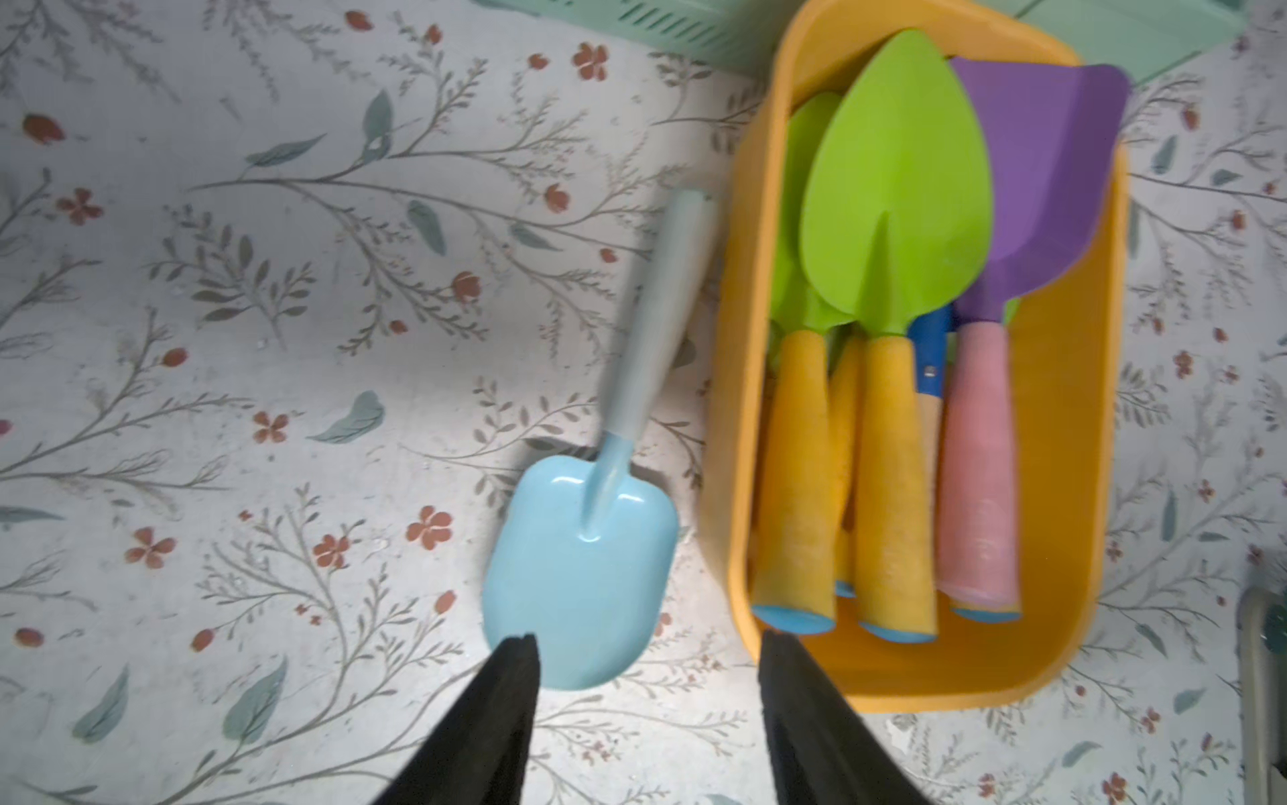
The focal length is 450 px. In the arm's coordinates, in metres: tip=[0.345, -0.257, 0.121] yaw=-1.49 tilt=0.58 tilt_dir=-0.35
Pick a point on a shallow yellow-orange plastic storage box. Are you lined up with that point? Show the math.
Shallow yellow-orange plastic storage box: at (981, 666)
Going straight down, the gripper lands at: (579, 538)
Gap right in the picture ≈ 0.155 m
Gap up in the picture ≈ -0.047 m
Picture right, in the arm's axes = (cos(yaw), sin(yaw)) = (cos(-1.49), sin(-1.49)) = (0.081, -0.997)
Picture up, in the arm's axes = (-sin(yaw), cos(yaw)) = (0.997, 0.081)
Move = gap right · picture right + gap up · picture up = 0.155 · (0.081, -0.997) + (-0.047) · (0.997, 0.081) = (-0.034, -0.158) m
New position = tip + move = (0.345, -0.257) + (-0.034, -0.158) = (0.311, -0.415) m
Length of the move = √((-0.034)² + (-0.158)²) = 0.162 m
Lined up (within 0.02 m)? 0.162 ≥ 0.02, so no
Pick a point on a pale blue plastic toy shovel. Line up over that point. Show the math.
Pale blue plastic toy shovel: at (578, 568)
Going straight down, the gripper lands at: (579, 538)
Gap right in the picture ≈ 0.000 m
Gap up in the picture ≈ -0.012 m
Picture right, in the arm's axes = (cos(yaw), sin(yaw)) = (cos(-1.49), sin(-1.49)) = (0.081, -0.997)
Picture up, in the arm's axes = (-sin(yaw), cos(yaw)) = (0.997, 0.081)
Move = gap right · picture right + gap up · picture up = 0.000 · (0.081, -0.997) + (-0.012) · (0.997, 0.081) = (-0.012, -0.001) m
New position = tip + move = (0.345, -0.257) + (-0.012, -0.001) = (0.333, -0.258) m
Length of the move = √((-0.012)² + (-0.001)²) = 0.012 m
Lined up before the move (within 0.02 m)? 0.012 < 0.02, so yes
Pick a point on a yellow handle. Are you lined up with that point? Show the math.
Yellow handle: at (891, 488)
Going straight down, the gripper lands at: (579, 538)
Gap right in the picture ≈ 0.106 m
Gap up in the picture ≈ 0.024 m
Picture right, in the arm's axes = (cos(yaw), sin(yaw)) = (cos(-1.49), sin(-1.49)) = (0.081, -0.997)
Picture up, in the arm's axes = (-sin(yaw), cos(yaw)) = (0.997, 0.081)
Move = gap right · picture right + gap up · picture up = 0.106 · (0.081, -0.997) + 0.024 · (0.997, 0.081) = (0.033, -0.104) m
New position = tip + move = (0.345, -0.257) + (0.033, -0.104) = (0.378, -0.361) m
Length of the move = √(0.033² + (-0.104)²) = 0.109 m
Lined up (within 0.02 m)? 0.109 ≥ 0.02, so no
